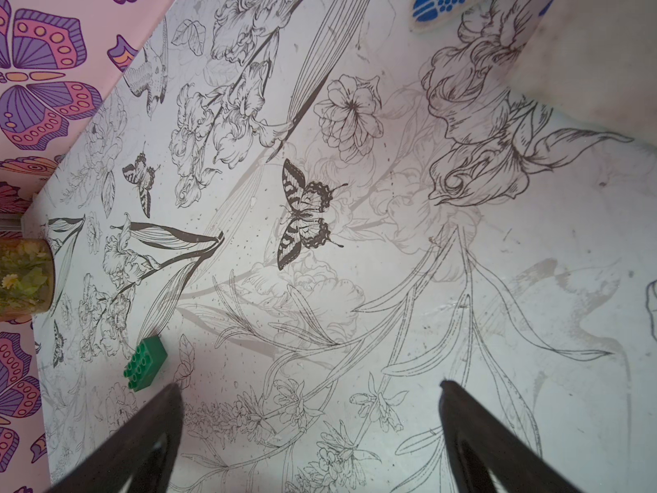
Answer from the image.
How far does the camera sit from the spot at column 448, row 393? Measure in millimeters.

~95mm

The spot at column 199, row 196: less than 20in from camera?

Yes

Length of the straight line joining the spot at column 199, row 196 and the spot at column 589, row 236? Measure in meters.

~0.320m

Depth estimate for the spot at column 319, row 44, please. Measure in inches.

~8.9in

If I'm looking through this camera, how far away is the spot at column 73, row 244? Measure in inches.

~18.3in

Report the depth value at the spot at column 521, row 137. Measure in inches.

~6.5in

